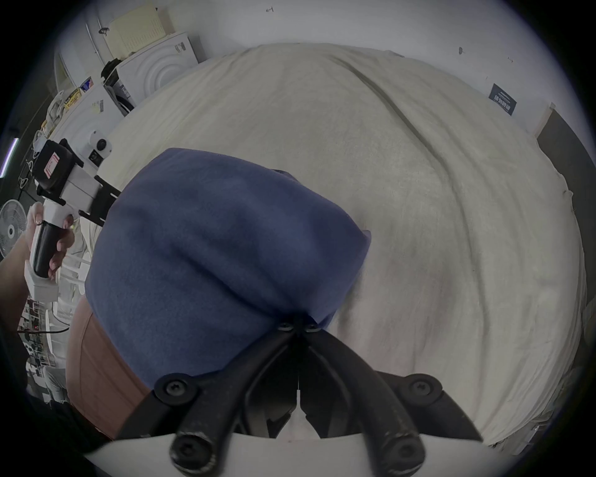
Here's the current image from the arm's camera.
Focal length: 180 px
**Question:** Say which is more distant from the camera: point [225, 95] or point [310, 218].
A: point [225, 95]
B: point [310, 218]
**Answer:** A

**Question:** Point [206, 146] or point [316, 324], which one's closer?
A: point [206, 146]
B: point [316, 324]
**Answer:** B

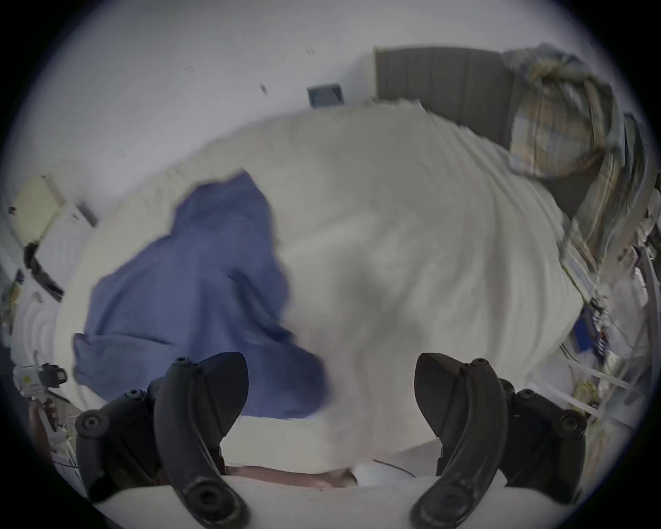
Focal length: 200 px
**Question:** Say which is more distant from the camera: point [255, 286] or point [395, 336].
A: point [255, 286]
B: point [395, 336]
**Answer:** A

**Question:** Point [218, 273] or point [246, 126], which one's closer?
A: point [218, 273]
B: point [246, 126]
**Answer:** A

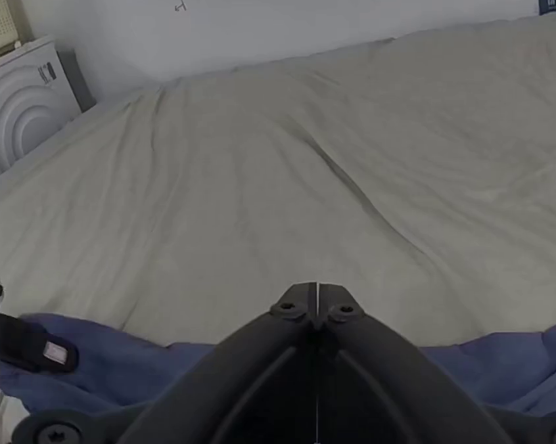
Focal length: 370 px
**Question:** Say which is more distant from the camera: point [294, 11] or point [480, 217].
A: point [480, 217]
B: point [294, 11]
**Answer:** B

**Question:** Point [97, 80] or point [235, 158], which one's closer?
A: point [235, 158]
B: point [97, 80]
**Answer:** A

